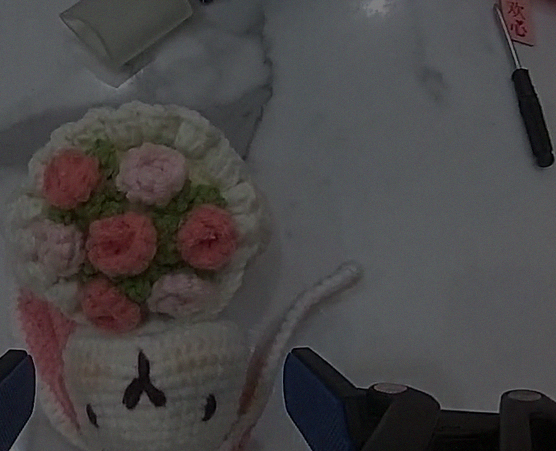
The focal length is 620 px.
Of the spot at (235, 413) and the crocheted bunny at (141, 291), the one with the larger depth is the spot at (235, 413).
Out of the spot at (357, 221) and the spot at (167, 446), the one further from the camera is the spot at (357, 221).
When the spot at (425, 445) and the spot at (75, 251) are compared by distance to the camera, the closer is the spot at (425, 445).
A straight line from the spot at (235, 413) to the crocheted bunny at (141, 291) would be 50 mm long.
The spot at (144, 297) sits 152 mm from the camera.
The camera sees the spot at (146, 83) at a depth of 246 mm.
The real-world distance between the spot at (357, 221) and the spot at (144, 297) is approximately 112 mm.
